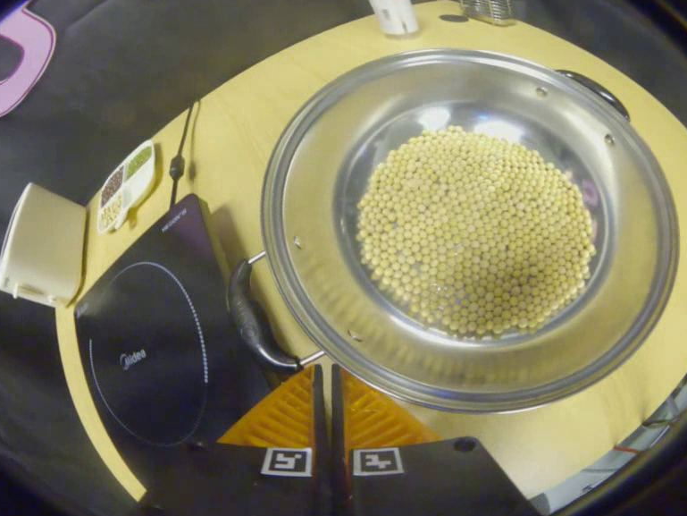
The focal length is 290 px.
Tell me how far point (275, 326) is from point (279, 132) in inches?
9.91

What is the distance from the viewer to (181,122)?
39.5 cm

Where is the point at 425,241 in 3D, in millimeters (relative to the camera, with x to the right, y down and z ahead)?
(62, -13, 210)

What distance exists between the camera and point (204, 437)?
0.497 ft

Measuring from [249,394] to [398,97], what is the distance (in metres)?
0.276

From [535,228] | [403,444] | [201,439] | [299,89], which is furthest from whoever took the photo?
[299,89]

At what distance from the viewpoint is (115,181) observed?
36.9 cm

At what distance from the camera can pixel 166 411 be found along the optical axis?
16.5 centimetres

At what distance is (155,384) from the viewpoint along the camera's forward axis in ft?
0.578

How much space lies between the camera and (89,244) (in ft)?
1.195

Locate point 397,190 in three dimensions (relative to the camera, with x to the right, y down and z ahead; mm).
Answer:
(45, -62, 225)

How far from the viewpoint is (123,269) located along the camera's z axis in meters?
0.227

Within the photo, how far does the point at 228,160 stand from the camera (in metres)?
0.320

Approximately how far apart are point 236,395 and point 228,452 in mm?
110

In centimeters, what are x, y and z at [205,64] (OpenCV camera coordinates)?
(-23.4, -38.1, 34.5)

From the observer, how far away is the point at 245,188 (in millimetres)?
295

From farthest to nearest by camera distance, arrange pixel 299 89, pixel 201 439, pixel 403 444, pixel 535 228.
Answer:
pixel 299 89 → pixel 535 228 → pixel 201 439 → pixel 403 444

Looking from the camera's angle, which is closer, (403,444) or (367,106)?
(403,444)

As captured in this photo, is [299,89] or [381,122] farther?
[299,89]

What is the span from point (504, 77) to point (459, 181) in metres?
0.119

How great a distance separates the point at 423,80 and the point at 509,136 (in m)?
0.093

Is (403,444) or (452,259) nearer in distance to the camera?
(403,444)

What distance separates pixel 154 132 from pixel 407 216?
50.0 cm
